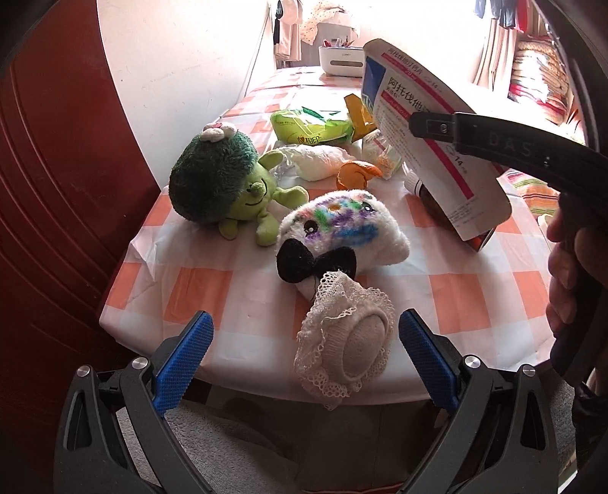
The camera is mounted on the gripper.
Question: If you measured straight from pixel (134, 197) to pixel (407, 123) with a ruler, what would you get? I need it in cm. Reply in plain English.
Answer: Looks like 32.8 centimetres.

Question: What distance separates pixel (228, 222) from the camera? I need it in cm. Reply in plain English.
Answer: It's about 21.9 centimetres away.

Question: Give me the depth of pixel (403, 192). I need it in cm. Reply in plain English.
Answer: Close to 25.4 centimetres.

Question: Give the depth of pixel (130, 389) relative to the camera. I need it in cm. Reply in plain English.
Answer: The depth is 4.9 centimetres.

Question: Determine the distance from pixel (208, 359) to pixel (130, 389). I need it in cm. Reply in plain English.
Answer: It comes to 11.3 centimetres.

